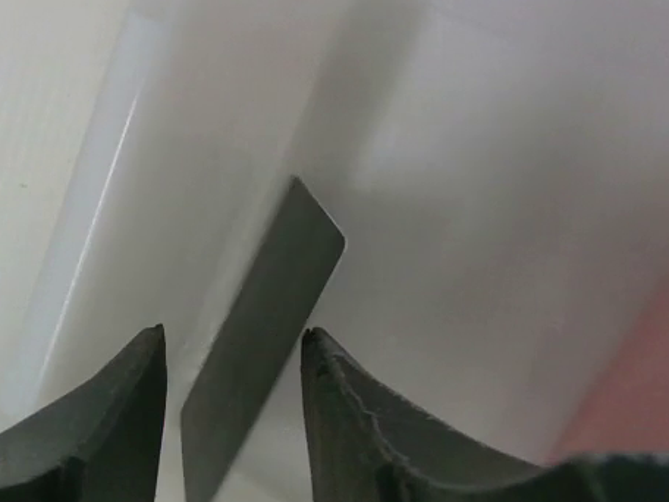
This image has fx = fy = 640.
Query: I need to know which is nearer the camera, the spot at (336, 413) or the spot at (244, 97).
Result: The spot at (336, 413).
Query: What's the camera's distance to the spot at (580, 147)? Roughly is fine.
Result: 159 millimeters.
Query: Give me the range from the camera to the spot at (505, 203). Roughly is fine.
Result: 165 millimeters.
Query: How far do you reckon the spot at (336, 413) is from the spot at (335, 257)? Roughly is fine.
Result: 80 millimeters.
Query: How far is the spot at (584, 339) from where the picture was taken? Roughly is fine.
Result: 164 millimeters.
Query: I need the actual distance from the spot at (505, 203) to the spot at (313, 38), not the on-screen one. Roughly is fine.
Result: 65 millimeters.
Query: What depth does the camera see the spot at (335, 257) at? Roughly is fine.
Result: 175 millimeters.
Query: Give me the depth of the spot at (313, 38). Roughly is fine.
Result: 171 millimeters.
